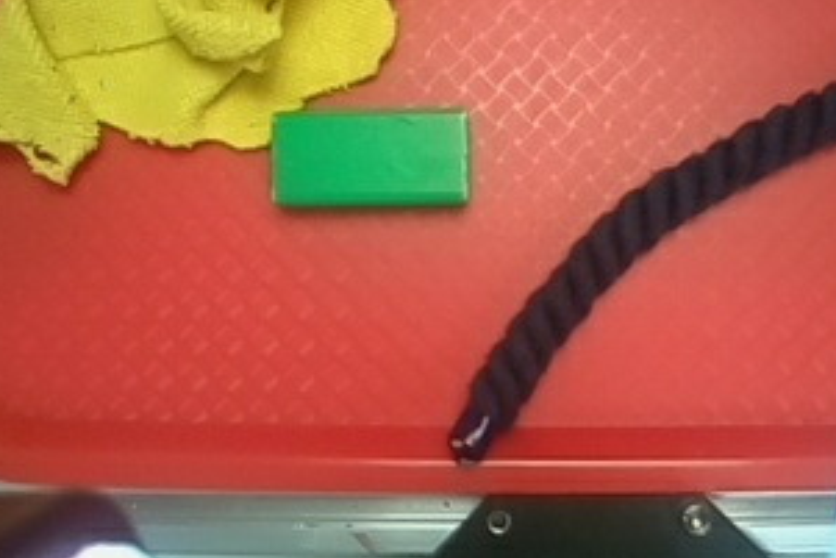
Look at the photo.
Quick one: the green block near (370, 156) wider than 0.53 inches? Answer: Yes.
Compared to the green block near (370, 156), is the crumpled yellow cloth near (170, 23) more to the left or to the right in this photo? Answer: left
To place the red tray near (170, 331) at the green block near (370, 156), which direction across the image would it travel, left or right? Answer: right
In the picture, does the path from the green block near (370, 156) to the red tray near (170, 331) go down or up? Answer: down
